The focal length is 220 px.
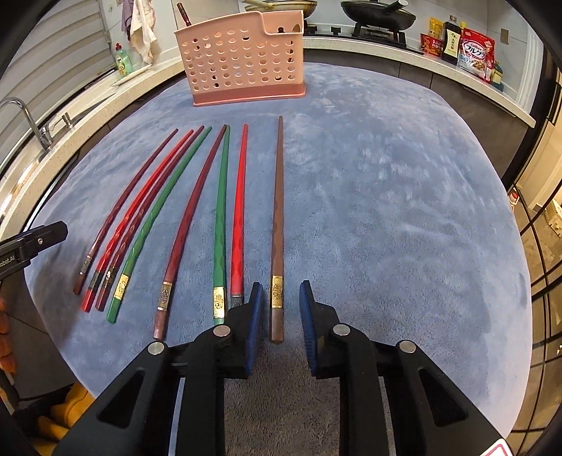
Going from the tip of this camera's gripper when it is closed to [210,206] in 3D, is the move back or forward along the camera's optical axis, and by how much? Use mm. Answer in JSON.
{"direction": "forward", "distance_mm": 39}

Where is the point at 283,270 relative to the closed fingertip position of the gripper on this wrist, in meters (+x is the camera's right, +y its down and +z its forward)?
(0.000, -0.015, 0.006)

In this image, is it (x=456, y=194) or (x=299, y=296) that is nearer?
(x=299, y=296)

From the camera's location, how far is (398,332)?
0.351ft

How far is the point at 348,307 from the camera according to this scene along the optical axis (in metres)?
0.12

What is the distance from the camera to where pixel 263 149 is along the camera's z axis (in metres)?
0.20

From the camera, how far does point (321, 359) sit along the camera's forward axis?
2.63 inches

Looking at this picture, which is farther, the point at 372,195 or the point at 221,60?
the point at 221,60

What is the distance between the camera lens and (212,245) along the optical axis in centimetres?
14.9

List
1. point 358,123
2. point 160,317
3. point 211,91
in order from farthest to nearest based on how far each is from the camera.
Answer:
1. point 211,91
2. point 358,123
3. point 160,317

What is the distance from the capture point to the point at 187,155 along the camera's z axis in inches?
8.24

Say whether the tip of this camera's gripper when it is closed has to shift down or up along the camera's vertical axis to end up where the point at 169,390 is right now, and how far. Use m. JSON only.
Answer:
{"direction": "down", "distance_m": 0.017}

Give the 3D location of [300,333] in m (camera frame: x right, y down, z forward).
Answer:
(0.010, 0.055, 0.114)

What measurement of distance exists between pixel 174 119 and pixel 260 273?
0.29 m

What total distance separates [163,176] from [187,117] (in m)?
0.14

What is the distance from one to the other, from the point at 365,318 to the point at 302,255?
5.6 cm

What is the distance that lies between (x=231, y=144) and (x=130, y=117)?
34.5 centimetres

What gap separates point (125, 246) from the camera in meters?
0.15

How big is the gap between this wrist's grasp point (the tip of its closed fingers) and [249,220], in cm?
6.1

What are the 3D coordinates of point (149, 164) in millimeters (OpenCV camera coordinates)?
(-157, -85, 213)

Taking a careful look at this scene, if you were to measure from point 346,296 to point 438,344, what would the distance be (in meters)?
0.07

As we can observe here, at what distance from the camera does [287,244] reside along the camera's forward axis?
14.5cm

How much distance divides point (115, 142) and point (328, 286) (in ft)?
1.33

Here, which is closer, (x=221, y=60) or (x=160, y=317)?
(x=160, y=317)

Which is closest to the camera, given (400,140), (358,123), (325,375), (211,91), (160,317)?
(325,375)

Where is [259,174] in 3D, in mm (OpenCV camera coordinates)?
(-20, -54, 184)

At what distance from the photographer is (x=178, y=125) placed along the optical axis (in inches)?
10.19
